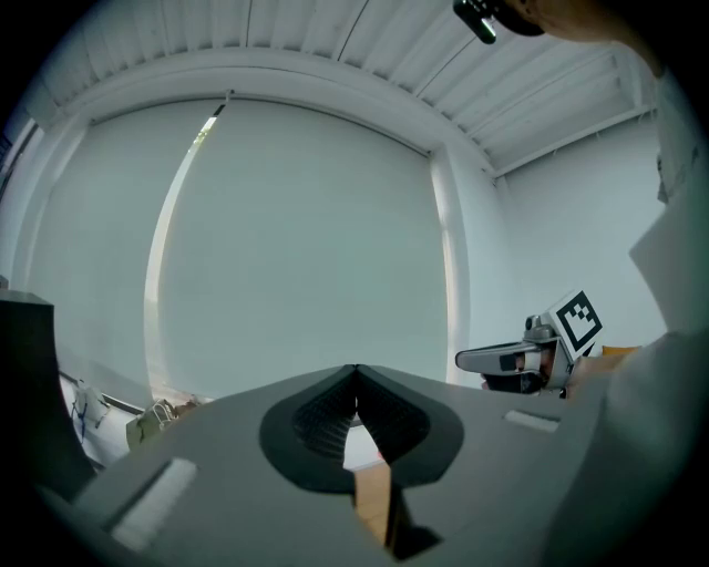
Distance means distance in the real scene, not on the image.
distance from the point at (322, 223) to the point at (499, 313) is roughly 1.453 m
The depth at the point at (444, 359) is 1.062 m.
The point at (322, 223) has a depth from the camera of 0.847 m.
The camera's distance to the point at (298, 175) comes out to 0.821 m.
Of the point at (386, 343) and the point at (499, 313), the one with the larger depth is the point at (499, 313).
